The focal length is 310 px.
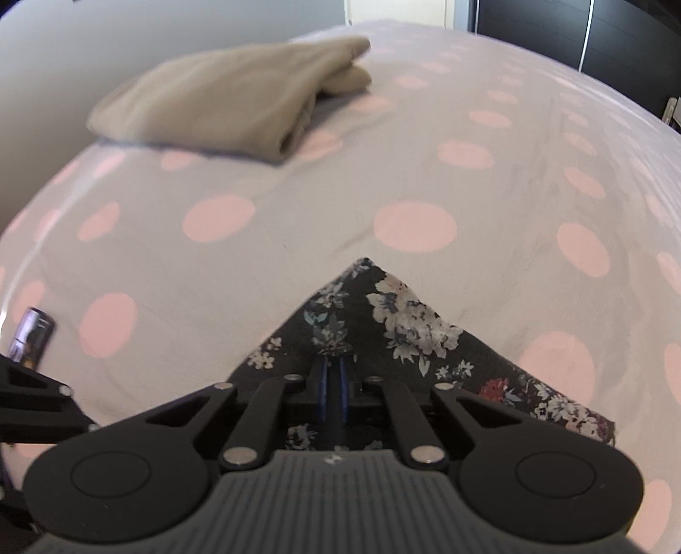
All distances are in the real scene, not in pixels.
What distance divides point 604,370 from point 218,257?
309 mm

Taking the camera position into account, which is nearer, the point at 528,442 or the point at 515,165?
the point at 528,442

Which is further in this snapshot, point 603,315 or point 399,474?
point 603,315

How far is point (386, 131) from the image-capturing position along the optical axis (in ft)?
1.072

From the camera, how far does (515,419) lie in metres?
0.067

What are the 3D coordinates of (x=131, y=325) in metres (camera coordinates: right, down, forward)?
(-0.153, 0.029, 0.204)

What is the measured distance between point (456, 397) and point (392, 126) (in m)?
0.332

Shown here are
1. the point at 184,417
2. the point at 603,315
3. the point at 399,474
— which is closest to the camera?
the point at 399,474

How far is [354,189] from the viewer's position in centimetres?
27.2

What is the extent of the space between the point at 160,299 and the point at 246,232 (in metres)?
0.087

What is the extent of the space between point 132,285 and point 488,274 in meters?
0.281

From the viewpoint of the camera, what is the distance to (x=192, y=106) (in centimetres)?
33.1

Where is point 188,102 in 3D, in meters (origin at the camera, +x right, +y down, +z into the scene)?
(-0.191, -0.241, 0.333)

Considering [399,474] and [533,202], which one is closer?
[399,474]

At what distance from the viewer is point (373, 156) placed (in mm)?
300

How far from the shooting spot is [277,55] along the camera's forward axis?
358 millimetres

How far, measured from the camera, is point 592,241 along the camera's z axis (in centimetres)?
23.3

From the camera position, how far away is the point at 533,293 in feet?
0.681

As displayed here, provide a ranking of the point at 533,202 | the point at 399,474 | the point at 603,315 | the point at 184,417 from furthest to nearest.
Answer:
the point at 533,202
the point at 603,315
the point at 184,417
the point at 399,474

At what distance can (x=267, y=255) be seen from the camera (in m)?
0.235

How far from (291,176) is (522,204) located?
8.75 inches

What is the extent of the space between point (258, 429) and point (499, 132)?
415 millimetres

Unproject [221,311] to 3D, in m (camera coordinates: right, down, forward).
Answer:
(-0.078, 0.016, 0.208)
